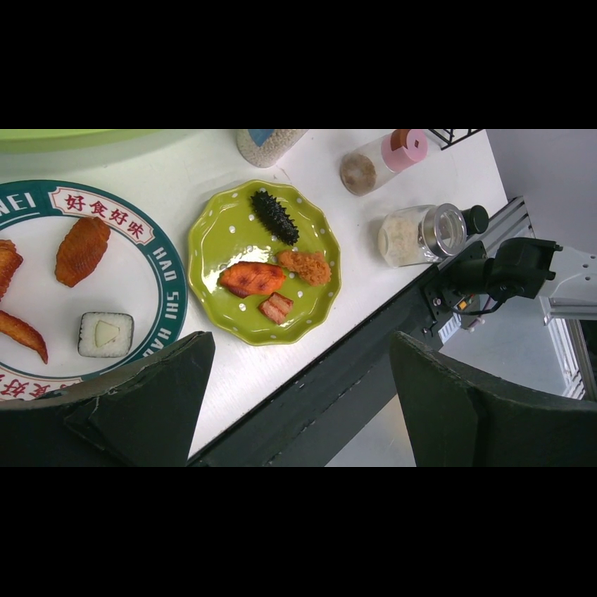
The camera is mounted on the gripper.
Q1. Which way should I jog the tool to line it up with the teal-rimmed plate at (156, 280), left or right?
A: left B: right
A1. A

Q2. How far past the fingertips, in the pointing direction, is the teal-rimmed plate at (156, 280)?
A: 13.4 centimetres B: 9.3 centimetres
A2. A

